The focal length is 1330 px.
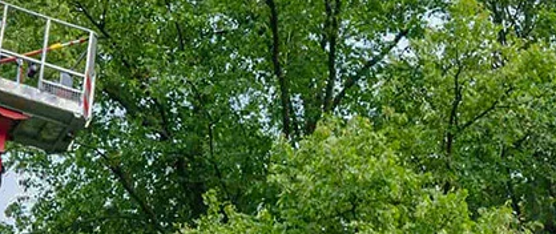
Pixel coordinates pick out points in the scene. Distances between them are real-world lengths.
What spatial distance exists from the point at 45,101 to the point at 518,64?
695cm

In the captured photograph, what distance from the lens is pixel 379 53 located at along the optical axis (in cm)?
2582

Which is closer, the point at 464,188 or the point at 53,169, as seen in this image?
the point at 464,188

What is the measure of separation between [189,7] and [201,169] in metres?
3.12

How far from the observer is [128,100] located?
81.1 feet

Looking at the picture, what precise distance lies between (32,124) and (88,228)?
26.1 feet

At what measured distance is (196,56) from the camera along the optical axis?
81.0 ft

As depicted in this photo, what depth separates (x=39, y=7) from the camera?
75.2 ft

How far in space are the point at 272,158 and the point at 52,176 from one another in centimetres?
670

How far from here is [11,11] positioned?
25.0m

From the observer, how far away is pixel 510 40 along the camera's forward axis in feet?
68.0

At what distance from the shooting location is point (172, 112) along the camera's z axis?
986 inches

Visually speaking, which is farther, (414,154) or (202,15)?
(202,15)

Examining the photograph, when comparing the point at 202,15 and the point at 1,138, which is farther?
the point at 202,15

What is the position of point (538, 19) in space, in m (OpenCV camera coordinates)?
(5.09, -1.91, 25.76)

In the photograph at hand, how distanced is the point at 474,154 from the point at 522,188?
1.87 m

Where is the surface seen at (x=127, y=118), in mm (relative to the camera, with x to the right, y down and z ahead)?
(-2793, 32, 25107)

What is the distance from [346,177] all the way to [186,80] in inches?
240

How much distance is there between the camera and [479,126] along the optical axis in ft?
68.3

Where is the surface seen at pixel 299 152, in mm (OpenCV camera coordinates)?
(312, 498, 18923)

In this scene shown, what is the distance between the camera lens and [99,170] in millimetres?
25493
